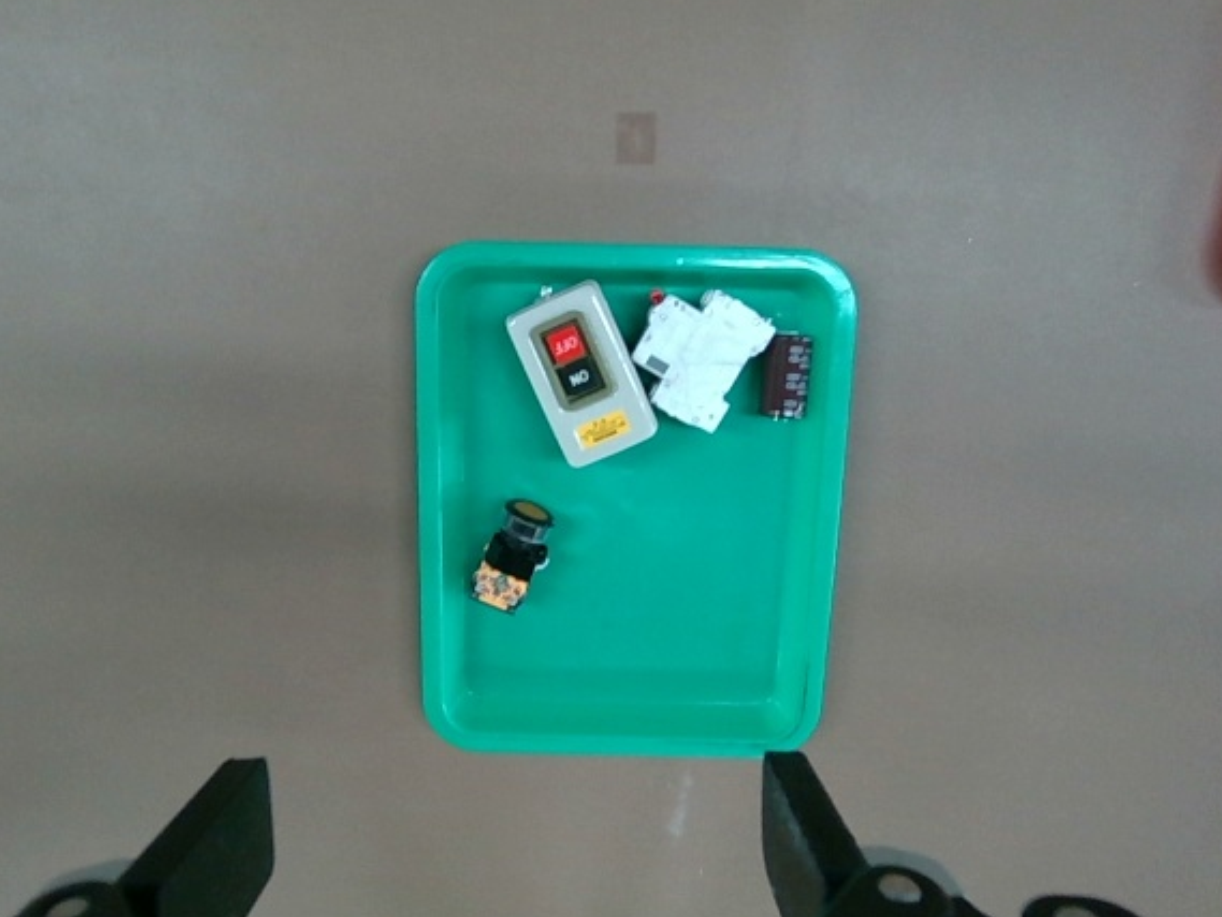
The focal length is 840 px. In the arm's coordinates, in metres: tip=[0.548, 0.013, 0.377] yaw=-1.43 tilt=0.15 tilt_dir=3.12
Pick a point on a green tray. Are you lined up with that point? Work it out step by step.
Green tray: pixel (739, 641)
Spot straight below the gripper: (569, 431)
Error right in the picture ≈ 0.111 m
Error up in the picture ≈ -0.157 m
Picture right, in the arm's axes = (cos(yaw), sin(yaw)) = (cos(-1.43), sin(-1.43)) = (0.140, -0.990)
Picture up, in the arm's axes = (-sin(yaw), cos(yaw)) = (0.990, 0.140)
Move = error right × picture right + error up × picture up = 0.111 × (0.140, -0.990) + (-0.157) × (0.990, 0.140) = (-0.140, -0.132) m
New position = tip + move = (0.548, 0.013) + (-0.140, -0.132) = (0.408, -0.119) m
Distance to move = √((-0.140)² + (-0.132)²) = 0.192 m
Lined up (within 0.02 m)? 0.192 ≥ 0.02, so no
